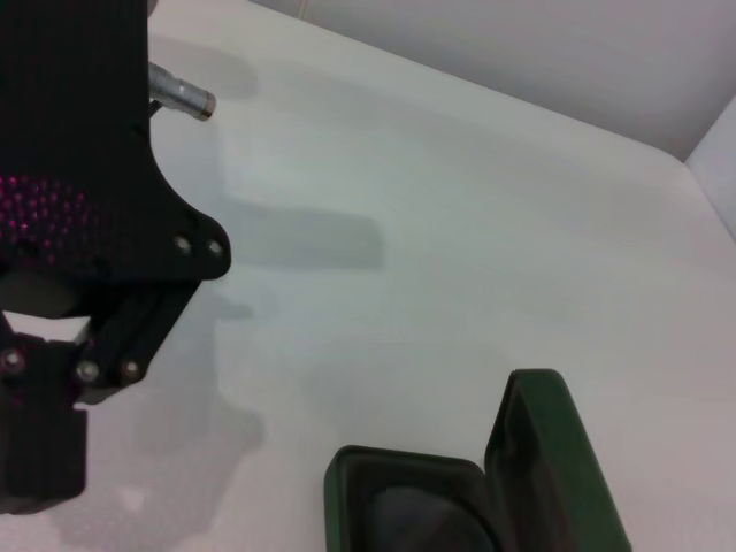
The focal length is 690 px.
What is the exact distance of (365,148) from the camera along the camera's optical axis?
1.683 ft

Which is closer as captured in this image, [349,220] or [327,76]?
[349,220]

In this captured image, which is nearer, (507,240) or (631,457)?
(631,457)

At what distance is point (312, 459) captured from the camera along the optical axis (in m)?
0.307

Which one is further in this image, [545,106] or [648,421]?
[545,106]

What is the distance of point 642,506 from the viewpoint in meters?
0.359

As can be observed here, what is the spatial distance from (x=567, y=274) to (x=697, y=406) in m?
0.119

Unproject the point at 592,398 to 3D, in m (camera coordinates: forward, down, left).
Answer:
(0.406, 0.070, -0.126)

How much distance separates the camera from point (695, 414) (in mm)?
430

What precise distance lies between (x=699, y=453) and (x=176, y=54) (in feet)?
1.420

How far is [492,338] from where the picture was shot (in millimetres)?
412

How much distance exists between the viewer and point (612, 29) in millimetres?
678

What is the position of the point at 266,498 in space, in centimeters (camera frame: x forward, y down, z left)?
(28.6, 9.0, 4.5)

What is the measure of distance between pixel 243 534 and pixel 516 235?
12.20 inches

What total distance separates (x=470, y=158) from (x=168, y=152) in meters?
0.250

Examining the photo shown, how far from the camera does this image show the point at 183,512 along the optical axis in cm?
26.9

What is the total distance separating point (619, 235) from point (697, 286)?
0.232 feet

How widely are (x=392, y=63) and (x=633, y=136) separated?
293 mm

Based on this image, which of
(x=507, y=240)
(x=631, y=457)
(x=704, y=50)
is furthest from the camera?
(x=704, y=50)

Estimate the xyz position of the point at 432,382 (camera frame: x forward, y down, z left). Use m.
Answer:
(0.368, 0.055, -0.030)

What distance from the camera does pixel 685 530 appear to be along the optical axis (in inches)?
14.09

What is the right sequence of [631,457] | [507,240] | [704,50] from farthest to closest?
1. [704,50]
2. [507,240]
3. [631,457]

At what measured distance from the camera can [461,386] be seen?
373 mm
